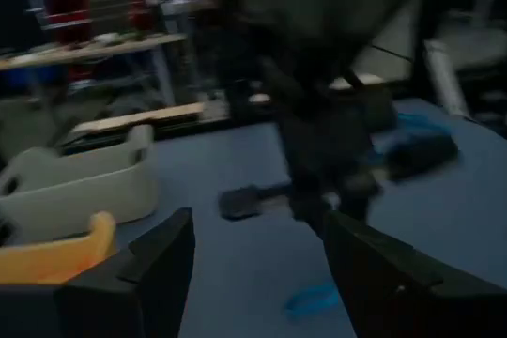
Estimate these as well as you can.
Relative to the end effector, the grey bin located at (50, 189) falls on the left.
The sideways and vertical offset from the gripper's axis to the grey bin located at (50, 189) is 23 cm to the left and 8 cm down.
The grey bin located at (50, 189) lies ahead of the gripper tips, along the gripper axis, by 23 cm.
